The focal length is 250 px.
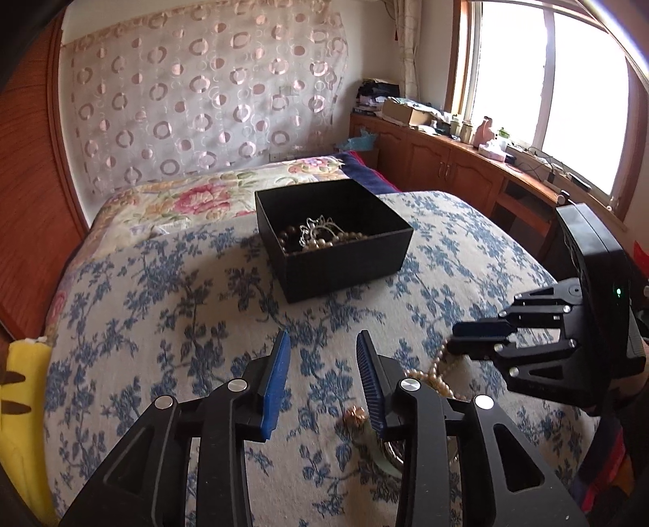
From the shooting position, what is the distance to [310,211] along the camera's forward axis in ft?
0.992

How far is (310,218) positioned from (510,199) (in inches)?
48.12

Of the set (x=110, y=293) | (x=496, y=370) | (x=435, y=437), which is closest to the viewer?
(x=435, y=437)

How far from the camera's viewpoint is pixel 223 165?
1788 mm

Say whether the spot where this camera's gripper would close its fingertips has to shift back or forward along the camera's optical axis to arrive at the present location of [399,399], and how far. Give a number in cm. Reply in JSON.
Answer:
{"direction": "back", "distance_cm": 5.9}

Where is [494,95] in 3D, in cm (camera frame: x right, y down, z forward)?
(123.5, -131.1, 112.2)

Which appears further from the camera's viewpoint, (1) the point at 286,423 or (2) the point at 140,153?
(2) the point at 140,153

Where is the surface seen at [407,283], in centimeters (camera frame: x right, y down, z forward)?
(8.8, 0.8, 25.3)

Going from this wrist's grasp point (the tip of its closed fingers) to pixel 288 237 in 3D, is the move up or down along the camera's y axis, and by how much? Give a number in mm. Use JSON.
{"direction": "up", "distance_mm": 80}

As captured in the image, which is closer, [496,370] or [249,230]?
[496,370]

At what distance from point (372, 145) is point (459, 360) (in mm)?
1922

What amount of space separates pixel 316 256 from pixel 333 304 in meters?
0.054

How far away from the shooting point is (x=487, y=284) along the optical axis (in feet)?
0.851

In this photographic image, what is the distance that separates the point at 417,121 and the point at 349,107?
2.468 feet

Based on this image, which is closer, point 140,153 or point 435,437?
point 435,437

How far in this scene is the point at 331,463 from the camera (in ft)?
0.422

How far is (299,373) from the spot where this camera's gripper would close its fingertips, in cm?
6.3

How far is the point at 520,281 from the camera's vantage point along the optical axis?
26.8 centimetres

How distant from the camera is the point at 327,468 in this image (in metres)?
0.126

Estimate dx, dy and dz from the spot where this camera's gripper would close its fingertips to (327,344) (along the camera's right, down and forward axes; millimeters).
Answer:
(3, 21, 67)

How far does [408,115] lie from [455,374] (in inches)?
70.14

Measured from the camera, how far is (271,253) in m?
0.239

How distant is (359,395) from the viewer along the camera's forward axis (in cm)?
16.7

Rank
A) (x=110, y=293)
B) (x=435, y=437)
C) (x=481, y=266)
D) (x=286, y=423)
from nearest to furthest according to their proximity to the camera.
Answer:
(x=435, y=437) < (x=286, y=423) < (x=110, y=293) < (x=481, y=266)

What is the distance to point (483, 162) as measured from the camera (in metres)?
1.049

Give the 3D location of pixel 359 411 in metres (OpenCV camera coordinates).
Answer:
(0.025, 0.094, 0.154)

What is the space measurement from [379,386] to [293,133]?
7.113 ft
